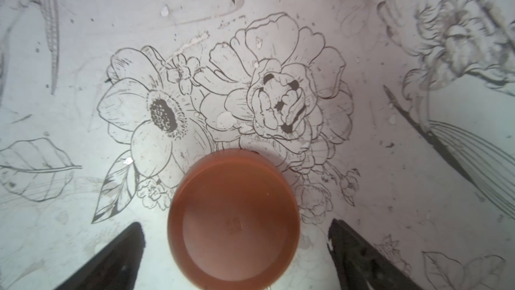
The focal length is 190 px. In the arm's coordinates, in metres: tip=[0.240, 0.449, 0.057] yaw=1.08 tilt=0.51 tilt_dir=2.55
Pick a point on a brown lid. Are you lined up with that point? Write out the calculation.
Brown lid: at (233, 223)
Spot straight below the gripper: (236, 214)
Error right in the picture ≈ -0.002 m
Error up in the picture ≈ -0.005 m
Picture right, in the arm's axes = (cos(yaw), sin(yaw)) = (cos(1.08), sin(1.08)) = (0.471, 0.882)
Picture up, in the arm's axes = (-sin(yaw), cos(yaw)) = (-0.882, 0.471)
Move = error right × picture right + error up × picture up = -0.002 × (0.471, 0.882) + (-0.005) × (-0.882, 0.471) = (0.003, -0.004) m
Target = tip + move = (0.240, 0.449) + (0.003, -0.004) = (0.243, 0.445) m
Distance to move = √(0.003² + (-0.004)²) = 0.005 m
Lined up (within 0.02 m)? 0.005 < 0.02, so yes
